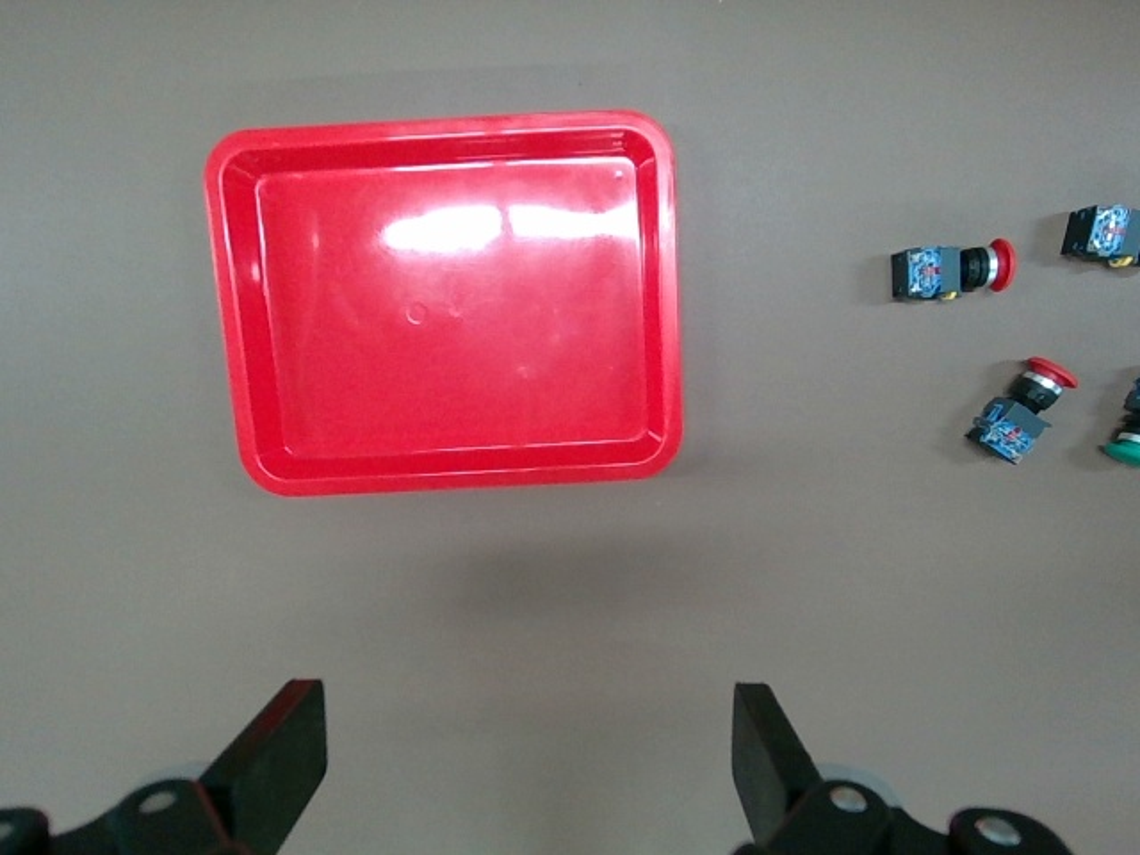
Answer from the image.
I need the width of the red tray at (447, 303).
33.1 centimeters
